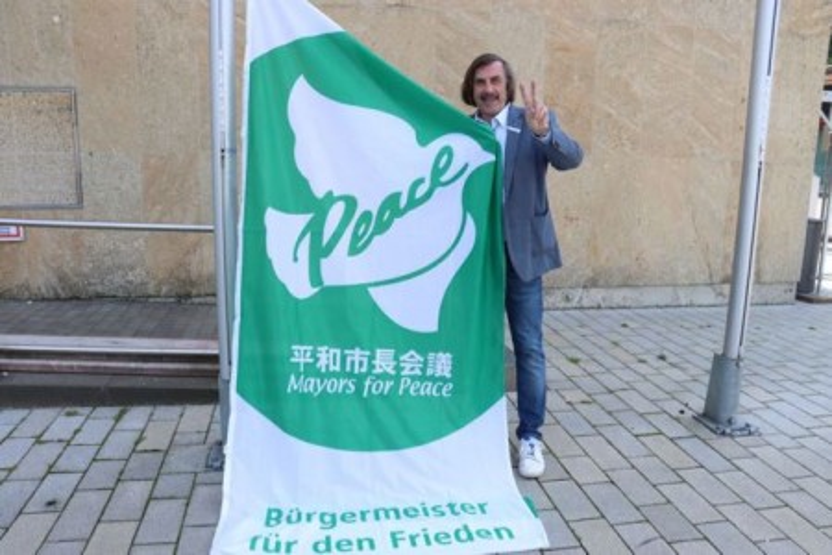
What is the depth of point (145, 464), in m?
3.235
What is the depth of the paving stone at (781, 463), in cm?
348.4
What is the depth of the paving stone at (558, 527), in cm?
279.7
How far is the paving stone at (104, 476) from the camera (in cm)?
313.3
